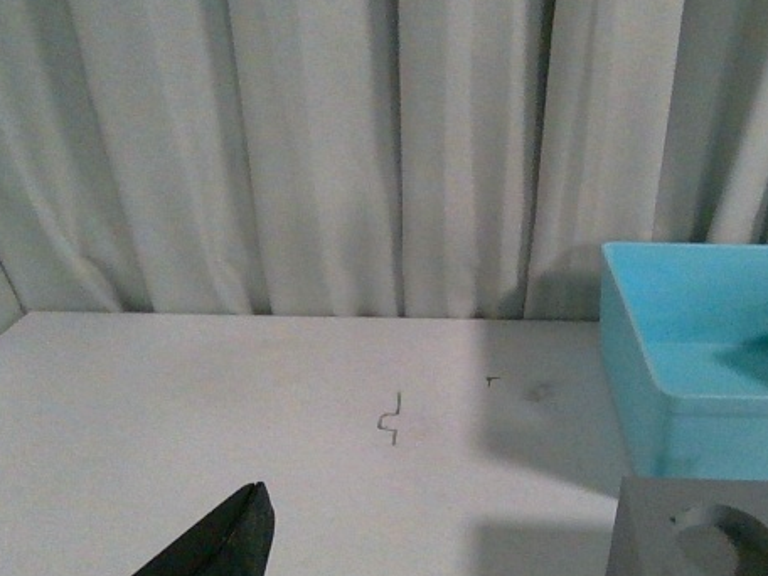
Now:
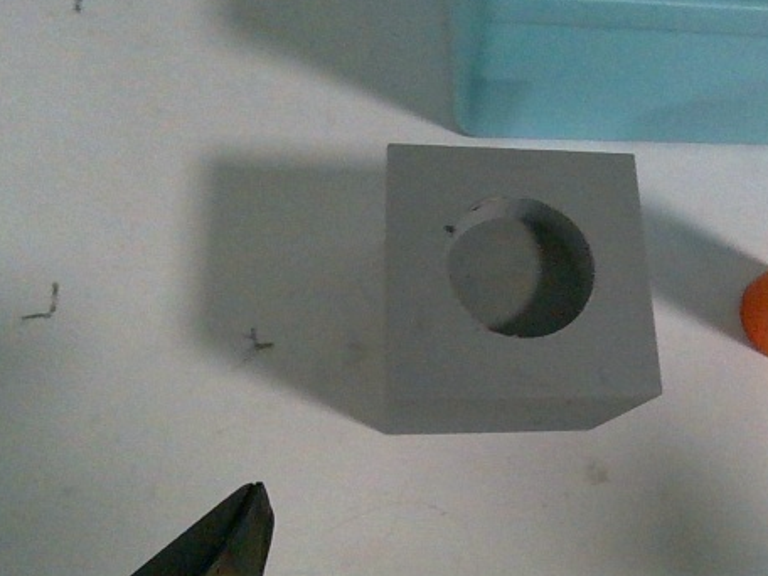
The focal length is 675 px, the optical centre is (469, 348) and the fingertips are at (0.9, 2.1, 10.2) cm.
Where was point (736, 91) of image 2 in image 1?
out of view
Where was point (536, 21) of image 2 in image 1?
[701, 413]
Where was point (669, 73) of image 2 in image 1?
out of view
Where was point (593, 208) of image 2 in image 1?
[767, 509]
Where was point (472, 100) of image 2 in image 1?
[658, 476]
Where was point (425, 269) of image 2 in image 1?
[661, 539]
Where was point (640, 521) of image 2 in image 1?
out of view
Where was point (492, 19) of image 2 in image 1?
[674, 413]
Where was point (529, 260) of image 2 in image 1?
[729, 550]
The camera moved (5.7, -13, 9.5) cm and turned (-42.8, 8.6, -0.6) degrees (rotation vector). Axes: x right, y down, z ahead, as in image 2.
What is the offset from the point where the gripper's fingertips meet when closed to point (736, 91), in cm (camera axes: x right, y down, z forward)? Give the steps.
In image 1: out of view, so can't triangulate
Depth by eye ≈ 29.3 cm
Right of the camera = (x - centre x) * depth / focal length = (736 - 469) * 29.3 / 675 = 11.6 cm
Down from the camera = (y - centre y) * depth / focal length = (91 - 348) * 29.3 / 675 = -11.2 cm
Offset = (right, down, depth) - fingertips = (11.6, -11.2, 29.3) - (0.9, 2.1, 10.2) = (10.7, -13.3, 19.1) cm
Would closing now pinch that exact spot? no
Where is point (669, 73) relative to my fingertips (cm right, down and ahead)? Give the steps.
In image 1: out of view, so can't triangulate
Depth by eye ≈ 27.6 cm
Right of the camera = (x - centre x) * depth / focal length = (669 - 469) * 27.6 / 675 = 8.2 cm
Down from the camera = (y - centre y) * depth / focal length = (73 - 348) * 27.6 / 675 = -11.2 cm
Offset = (right, down, depth) - fingertips = (8.2, -11.2, 27.6) - (0.9, 2.1, 10.2) = (7.3, -13.3, 17.4) cm
Would closing now pinch that exact spot? no
